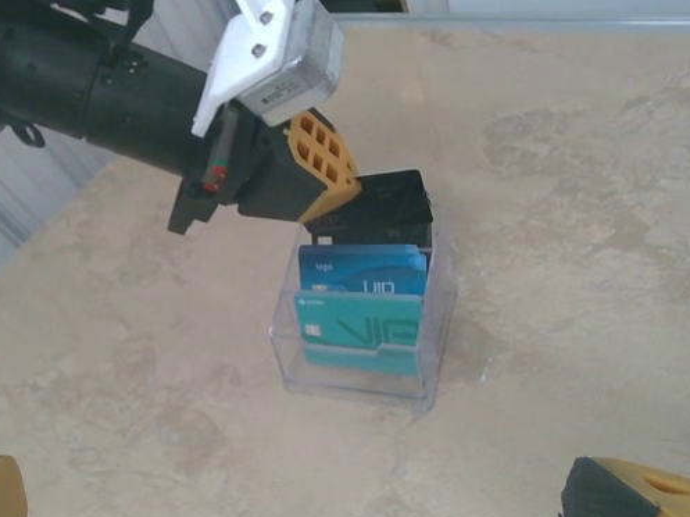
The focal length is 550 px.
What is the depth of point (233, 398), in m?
0.405
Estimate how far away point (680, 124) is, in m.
0.403
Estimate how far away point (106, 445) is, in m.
0.424
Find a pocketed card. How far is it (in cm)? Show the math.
Position in the image: (367, 268)
Edge pixels: (363, 246), (363, 292)
Size in the image = 292 − 246 = 46 px
Actual size ≈ 3.1 cm
Distance = focal length × actual size / size in the image = 550 × 3.1 / 46 = 37.1 cm
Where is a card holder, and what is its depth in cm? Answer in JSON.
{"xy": [364, 345], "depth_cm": 36.3}
